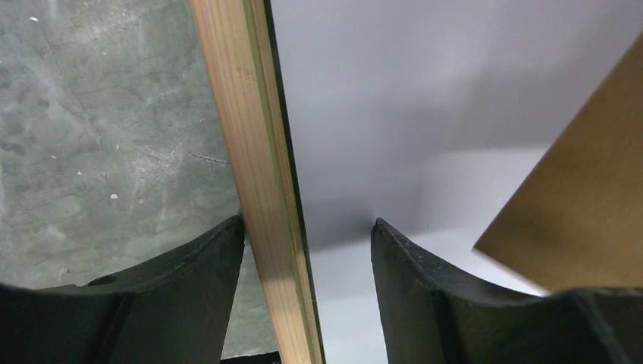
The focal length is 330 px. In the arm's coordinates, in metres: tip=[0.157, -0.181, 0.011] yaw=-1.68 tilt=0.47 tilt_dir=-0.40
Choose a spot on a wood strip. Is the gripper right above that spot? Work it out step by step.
Wood strip: at (230, 20)
Spot straight below the gripper: (306, 218)
Offset right in the picture ~ -0.025 m
Offset up in the picture ~ 0.082 m
Picture right, in the arm's axes = (cos(yaw), sin(yaw)) = (cos(-1.68), sin(-1.68)) = (-0.109, -0.994)
Picture up, in the arm's axes = (-sin(yaw), cos(yaw)) = (0.994, -0.109)
Move = offset right * picture right + offset up * picture up = -0.025 * (-0.109, -0.994) + 0.082 * (0.994, -0.109) = (0.084, 0.016) m
New position = tip + move = (0.157, -0.181) + (0.084, 0.016) = (0.241, -0.165) m
Distance to move = sqrt(0.084**2 + 0.016**2) = 0.086 m
Lined up (within 0.02 m)? 0.086 >= 0.02, so no
